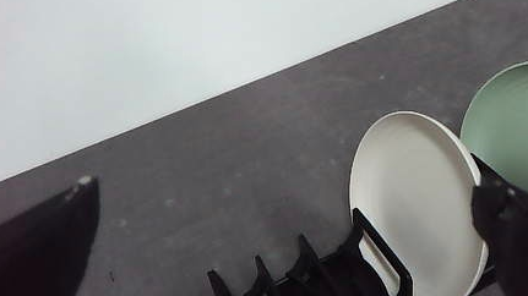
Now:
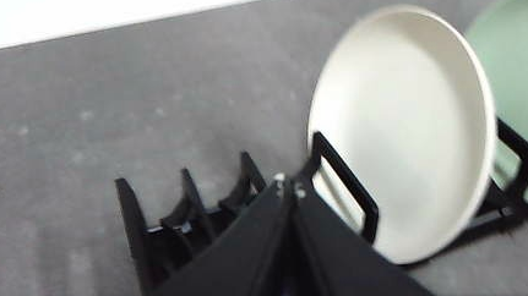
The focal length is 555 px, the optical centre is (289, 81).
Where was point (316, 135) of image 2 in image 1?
[355, 210]
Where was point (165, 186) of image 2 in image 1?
[243, 259]
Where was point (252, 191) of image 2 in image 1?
[310, 264]
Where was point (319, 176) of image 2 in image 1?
[363, 241]
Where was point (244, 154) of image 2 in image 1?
[300, 237]
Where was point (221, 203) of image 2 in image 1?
[287, 274]
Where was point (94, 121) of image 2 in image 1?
[177, 207]
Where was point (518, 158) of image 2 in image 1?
hidden
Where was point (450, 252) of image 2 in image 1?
[475, 294]
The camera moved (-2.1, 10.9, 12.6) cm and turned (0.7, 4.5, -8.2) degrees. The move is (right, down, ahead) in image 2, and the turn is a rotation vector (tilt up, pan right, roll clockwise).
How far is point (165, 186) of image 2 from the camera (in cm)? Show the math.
Match in image 1: (243, 259)
Lens distortion: small
Corrected for the turn = (243, 259) rotated by (-0.7, -4.5, 8.2) degrees = (173, 257)
Parallax in y = 257 − 186 = 71 px
Pixels from centre = 257 − 81 = 176 px
Depth = (focal length × move down − pixels from centre × move ahead) / parallax = (555 × 10.9 − 176 × 12.6) / 71 = (6049.5 − 2217.6) / 71 = 3831.9 / 71 = 54.0 cm
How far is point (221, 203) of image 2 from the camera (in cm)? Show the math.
Match in image 1: (287, 274)
Lens distortion: small
Corrected for the turn = (287, 274) rotated by (-0.7, -4.5, 8.2) degrees = (215, 277)
Parallax in y = 277 − 203 = 74 px
Pixels from centre = 277 − 81 = 196 px
Depth = (focal length × move down − pixels from centre × move ahead) / parallax = (555 × 10.9 − 196 × 12.6) / 74 = (6049.5 − 2469.6) / 74 = 3579.9 / 74 = 48.4 cm
